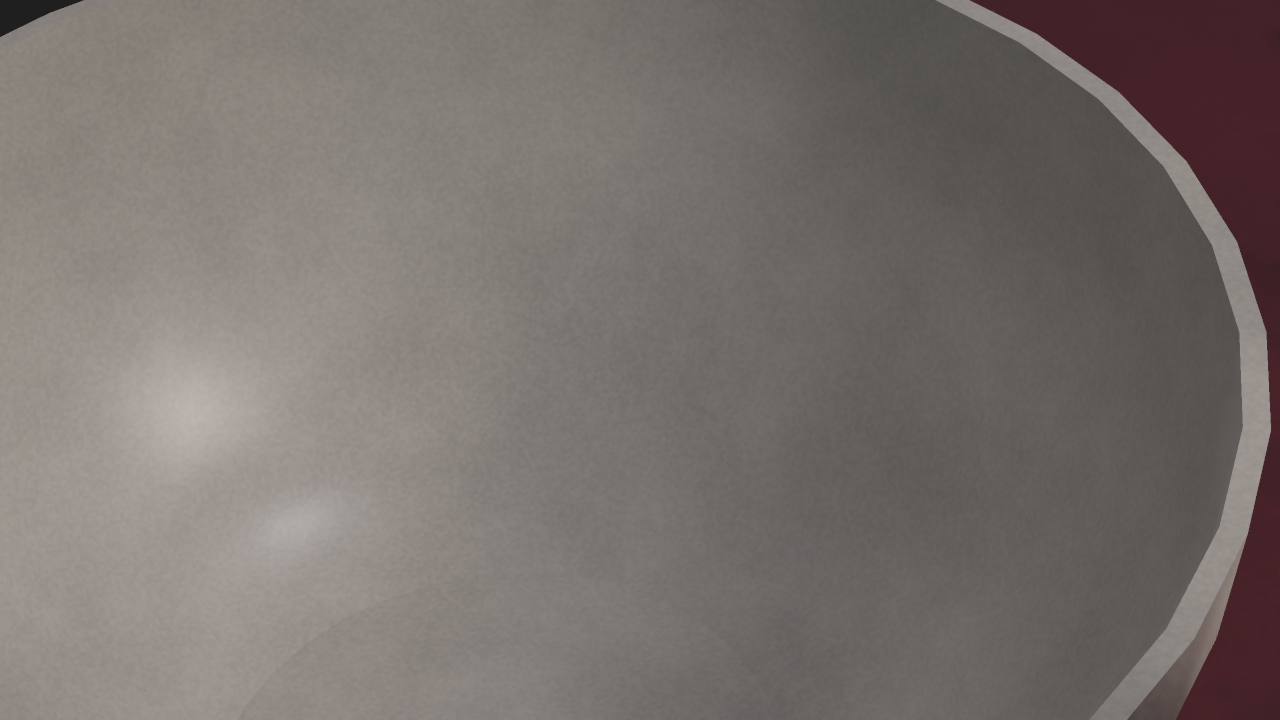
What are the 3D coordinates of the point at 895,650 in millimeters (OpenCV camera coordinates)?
(34, 39, 371)

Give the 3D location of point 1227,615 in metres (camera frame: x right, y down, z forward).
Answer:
(0.082, 0.036, 0.387)

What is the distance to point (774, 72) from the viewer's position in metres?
0.39

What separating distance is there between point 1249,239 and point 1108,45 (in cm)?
6.0

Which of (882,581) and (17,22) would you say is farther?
(17,22)

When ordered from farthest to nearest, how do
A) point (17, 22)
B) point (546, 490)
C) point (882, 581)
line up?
point (17, 22)
point (546, 490)
point (882, 581)

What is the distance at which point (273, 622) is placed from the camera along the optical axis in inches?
15.37

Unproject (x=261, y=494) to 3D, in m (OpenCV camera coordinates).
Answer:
(-0.055, 0.019, 0.399)

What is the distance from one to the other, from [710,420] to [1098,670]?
8.6 cm

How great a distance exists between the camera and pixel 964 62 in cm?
36.8

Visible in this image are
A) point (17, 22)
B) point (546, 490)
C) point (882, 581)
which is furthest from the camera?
point (17, 22)

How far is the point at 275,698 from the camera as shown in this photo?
38.2cm

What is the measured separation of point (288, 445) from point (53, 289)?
41mm

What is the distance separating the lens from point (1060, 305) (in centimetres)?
36.2

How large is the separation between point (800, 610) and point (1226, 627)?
60 mm

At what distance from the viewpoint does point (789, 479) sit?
1.289 feet

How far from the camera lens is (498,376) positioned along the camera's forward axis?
1.339 ft

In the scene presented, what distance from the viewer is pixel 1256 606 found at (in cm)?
38.8

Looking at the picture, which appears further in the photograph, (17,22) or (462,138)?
(17,22)

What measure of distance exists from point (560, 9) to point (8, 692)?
12.2 cm

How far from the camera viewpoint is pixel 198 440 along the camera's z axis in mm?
398

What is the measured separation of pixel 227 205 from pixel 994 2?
171 millimetres

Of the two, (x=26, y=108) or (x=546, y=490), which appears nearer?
(x=26, y=108)
